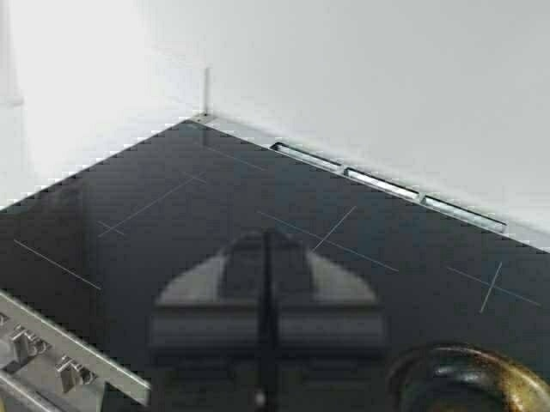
camera depth of the spot at (125, 124)	1.075 meters
camera depth of the stovetop near (172, 223)	0.821 meters
camera depth of the spot at (534, 192)	0.856 meters
camera depth of the spot at (477, 23)	0.791 meters
camera depth of the spot at (129, 99)	1.190 meters
camera depth of the spot at (412, 223)	0.869 meters
distance camera to the spot at (51, 354)	0.725 meters
